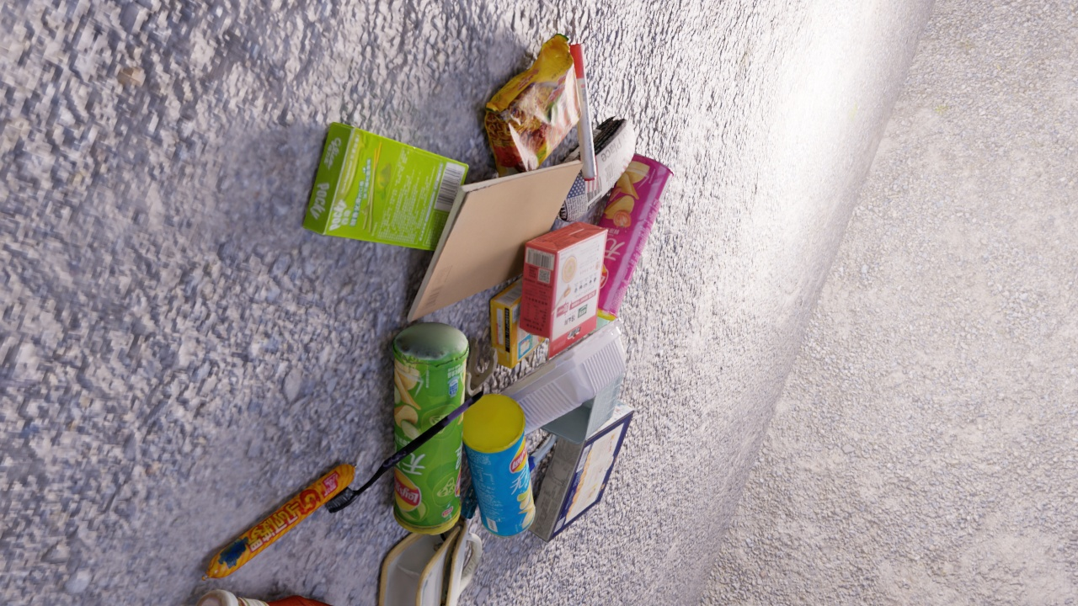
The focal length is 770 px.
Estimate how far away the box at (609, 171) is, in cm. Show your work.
Opposite edges: (620, 118), (576, 221)
Actual size across the line of sight: about 13.2 cm
Size in pixels = sqrt((620 - 576)^2 + (221 - 118)^2) = 112 px
Distance = focal length * actual size / size in pixels = 770 * 13.2 / 112 = 90.8 cm
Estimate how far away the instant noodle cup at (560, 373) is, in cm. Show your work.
Opposite edges: (505, 395), (619, 322)
Actual size across the line of sight: about 15.6 cm
Size in pixels = sqrt((619 - 505)^2 + (395 - 322)^2) = 135 px
Distance = focal length * actual size / size in pixels = 770 * 15.6 / 135 = 89.0 cm
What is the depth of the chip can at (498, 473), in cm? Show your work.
Opposite edges: (490, 393), (505, 536)
Actual size across the line of sight: about 16.5 cm
Size in pixels = sqrt((505 - 490)^2 + (536 - 393)^2) = 144 px
Distance = focal length * actual size / size in pixels = 770 * 16.5 / 144 = 88.2 cm
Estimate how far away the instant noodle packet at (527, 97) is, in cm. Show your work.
Opposite edges: (562, 34), (499, 174)
Actual size across the line of sight: about 15.3 cm
Size in pixels = sqrt((562 - 499)^2 + (174 - 34)^2) = 154 px
Distance = focal length * actual size / size in pixels = 770 * 15.3 / 154 = 76.5 cm
